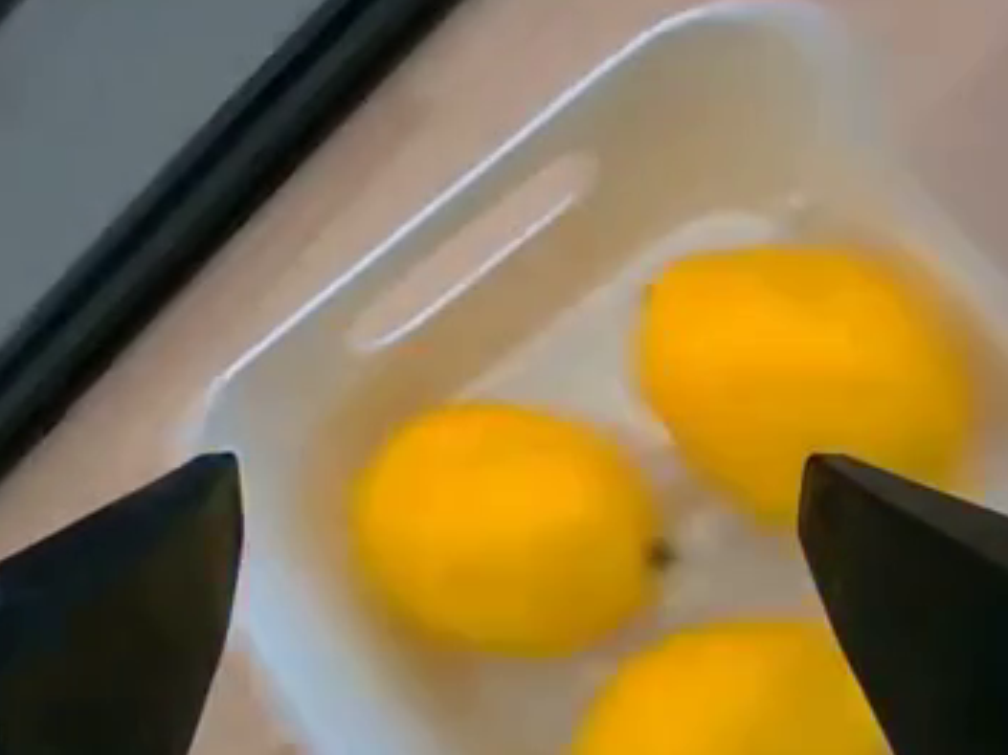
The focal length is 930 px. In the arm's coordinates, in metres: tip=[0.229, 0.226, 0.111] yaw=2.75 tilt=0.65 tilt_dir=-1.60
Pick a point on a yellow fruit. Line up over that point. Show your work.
Yellow fruit: pixel (501, 503)
Where the gripper would land: (593, 544)
Gap right in the picture ~ -0.016 m
Gap up in the picture ~ 0.007 m
Picture right, in the arm's axes = (cos(yaw), sin(yaw)) = (cos(2.75), sin(2.75)) = (-0.924, 0.382)
Picture up, in the arm's axes = (-sin(yaw), cos(yaw)) = (-0.382, -0.924)
Move = gap right * picture right + gap up * picture up = -0.016 * (-0.924, 0.382) + 0.007 * (-0.382, -0.924) = (0.012, -0.013) m
Goal = tip + move = (0.229, 0.226) + (0.012, -0.013) = (0.241, 0.213) m
Length of the move = sqrt(0.012**2 + (-0.013)**2) = 0.018 m
Lined up to begin with (within 0.02 m)? 0.018 < 0.02, so yes
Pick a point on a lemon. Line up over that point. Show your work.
Lemon: pixel (799, 360)
Where the gripper would land: (593, 544)
Gap right in the picture ~ 0.039 m
Gap up in the picture ~ 0.031 m
Picture right, in the arm's axes = (cos(yaw), sin(yaw)) = (cos(2.75), sin(2.75)) = (-0.924, 0.382)
Picture up, in the arm's axes = (-sin(yaw), cos(yaw)) = (-0.382, -0.924)
Move = gap right * picture right + gap up * picture up = 0.039 * (-0.924, 0.382) + 0.031 * (-0.382, -0.924) = (-0.048, -0.014) m
Goal = tip + move = (0.229, 0.226) + (-0.048, -0.014) = (0.181, 0.212) m
Length of the move = sqrt((-0.048)**2 + (-0.014)**2) = 0.050 m
Lined up to begin with (within 0.02 m)? 0.050 >= 0.02, so no
